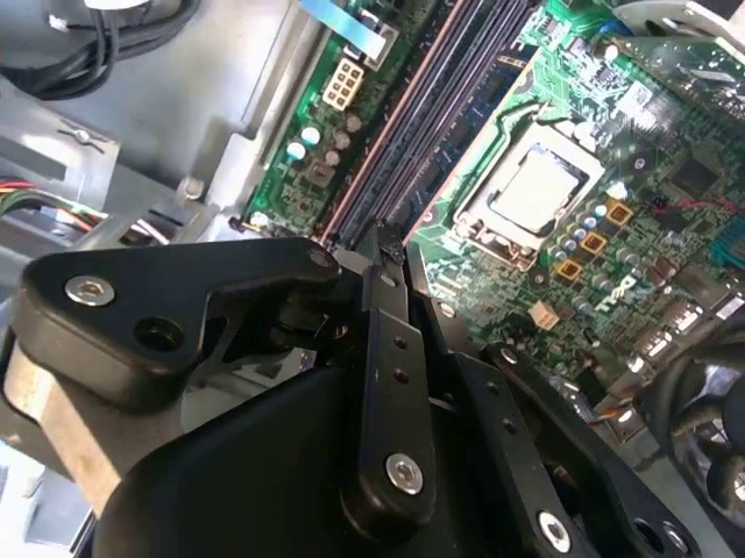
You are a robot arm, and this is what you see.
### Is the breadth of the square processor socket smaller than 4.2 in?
Yes

